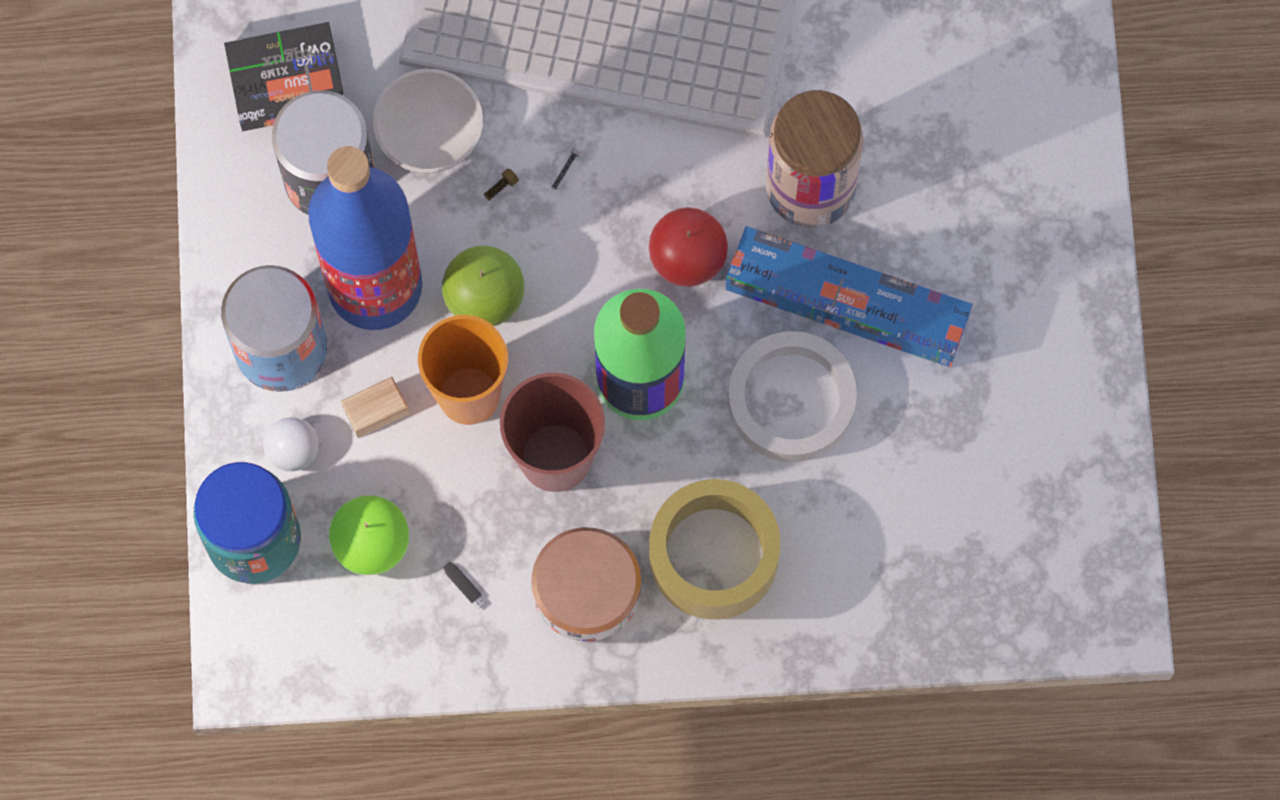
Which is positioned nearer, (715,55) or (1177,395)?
(715,55)

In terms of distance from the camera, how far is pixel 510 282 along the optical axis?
3200 mm

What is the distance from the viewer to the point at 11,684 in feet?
12.766

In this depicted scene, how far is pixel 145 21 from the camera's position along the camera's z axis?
160.02 inches

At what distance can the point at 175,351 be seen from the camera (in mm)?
3976

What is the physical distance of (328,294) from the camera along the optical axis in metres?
3.232

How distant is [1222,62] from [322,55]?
1.137 m

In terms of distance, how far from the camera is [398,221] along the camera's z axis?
10.043ft

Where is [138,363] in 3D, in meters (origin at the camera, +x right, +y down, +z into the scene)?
(-0.487, -0.035, 3.973)

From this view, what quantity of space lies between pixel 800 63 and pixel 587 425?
0.359 m

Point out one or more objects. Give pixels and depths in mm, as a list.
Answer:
- ball (290, 444): 3178 mm
- bolt (565, 168): 3274 mm

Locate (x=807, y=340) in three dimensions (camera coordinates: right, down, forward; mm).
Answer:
(132, -47, 3217)

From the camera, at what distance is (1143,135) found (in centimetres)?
403.0

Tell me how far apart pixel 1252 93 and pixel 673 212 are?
1.016 meters

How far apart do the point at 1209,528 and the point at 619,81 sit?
935mm

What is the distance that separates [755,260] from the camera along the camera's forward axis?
3.222m

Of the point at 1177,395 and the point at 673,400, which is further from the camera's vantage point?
the point at 1177,395

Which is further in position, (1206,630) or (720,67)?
(1206,630)
